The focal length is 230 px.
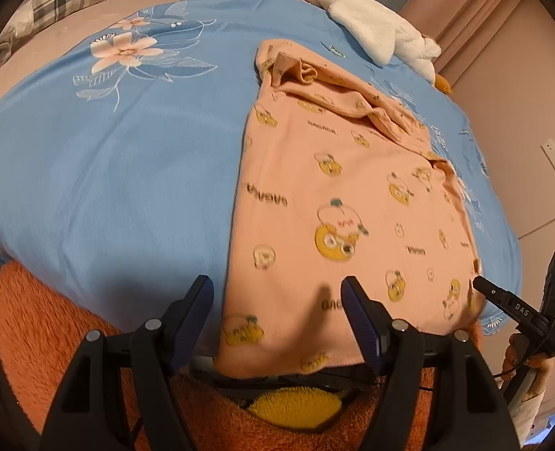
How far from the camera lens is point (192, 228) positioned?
0.121m

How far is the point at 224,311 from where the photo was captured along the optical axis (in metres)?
0.113

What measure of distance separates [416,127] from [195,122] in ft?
1.285

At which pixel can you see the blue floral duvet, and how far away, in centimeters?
(105, 187), 10.8 centimeters

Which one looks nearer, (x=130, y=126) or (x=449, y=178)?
(x=130, y=126)

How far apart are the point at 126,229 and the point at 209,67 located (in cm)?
20.2

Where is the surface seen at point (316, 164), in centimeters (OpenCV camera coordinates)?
(3.0, -4.7, 17.0)

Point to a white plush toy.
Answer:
(383, 28)

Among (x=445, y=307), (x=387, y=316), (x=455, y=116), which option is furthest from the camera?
(x=455, y=116)

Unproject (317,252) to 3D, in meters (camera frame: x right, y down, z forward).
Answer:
(0.025, 0.017, 0.138)

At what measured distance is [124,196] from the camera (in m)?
0.111

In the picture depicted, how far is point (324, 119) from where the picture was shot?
0.217 m

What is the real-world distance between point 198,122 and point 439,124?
66.8 centimetres

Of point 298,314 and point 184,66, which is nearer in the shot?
point 298,314

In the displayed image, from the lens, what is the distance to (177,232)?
11.7cm

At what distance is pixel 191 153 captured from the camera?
139mm

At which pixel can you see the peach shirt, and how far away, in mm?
(338, 209), 157 mm

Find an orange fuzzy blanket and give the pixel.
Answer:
(39, 334)

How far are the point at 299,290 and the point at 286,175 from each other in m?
0.076

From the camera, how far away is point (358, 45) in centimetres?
47.7

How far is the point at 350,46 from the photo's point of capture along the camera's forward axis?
0.488 metres
